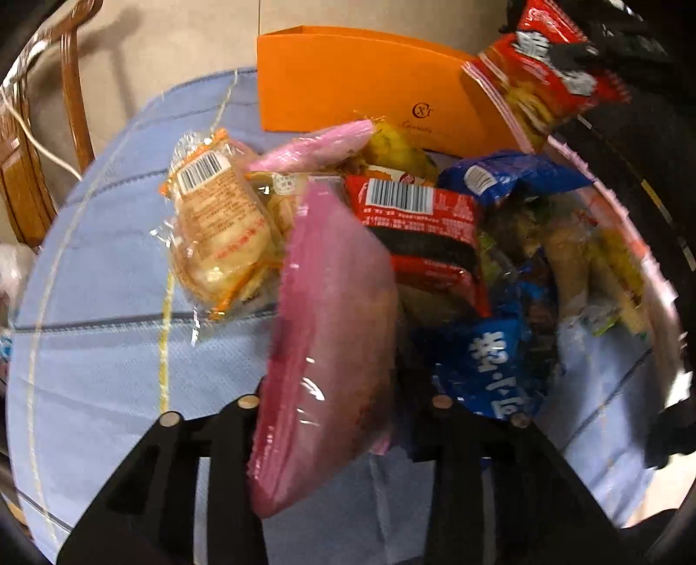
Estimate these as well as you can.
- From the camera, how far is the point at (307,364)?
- The point at (307,364) sits about 2.8 inches away.
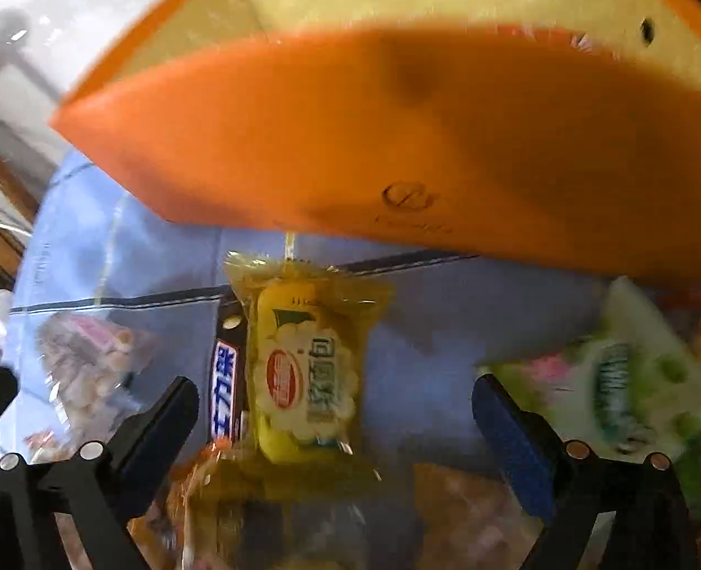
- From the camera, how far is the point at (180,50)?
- The point at (180,50) sits about 5.8 inches away.
